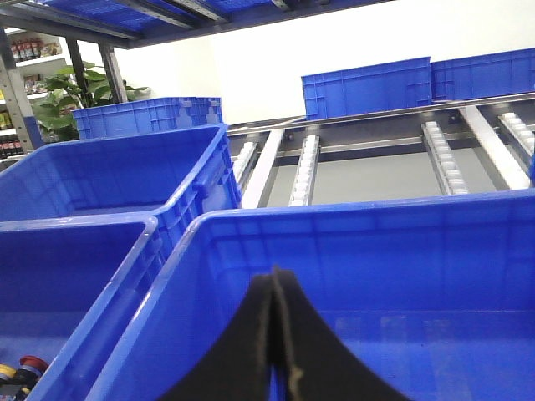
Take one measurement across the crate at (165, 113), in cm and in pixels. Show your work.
Physical span ≈ 66.5 cm
Edge pixels: (77, 125), (220, 107)
Span in the image = √((220 - 77)² + (125 - 107)²) = 144 px
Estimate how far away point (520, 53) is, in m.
1.599
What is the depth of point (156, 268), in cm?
50.3
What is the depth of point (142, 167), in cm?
86.8
